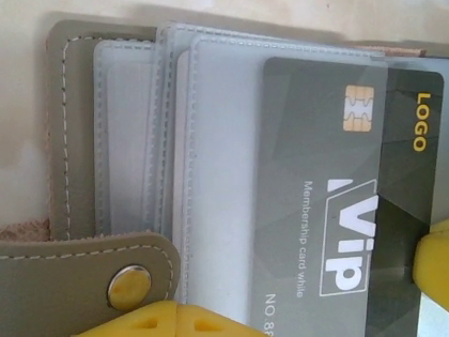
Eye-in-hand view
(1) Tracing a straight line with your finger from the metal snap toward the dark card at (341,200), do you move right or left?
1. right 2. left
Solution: 1. right
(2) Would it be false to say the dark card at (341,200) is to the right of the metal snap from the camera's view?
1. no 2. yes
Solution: 1. no
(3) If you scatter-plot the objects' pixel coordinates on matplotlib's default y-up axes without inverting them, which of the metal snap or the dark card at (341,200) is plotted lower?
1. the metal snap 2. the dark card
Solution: 2. the dark card
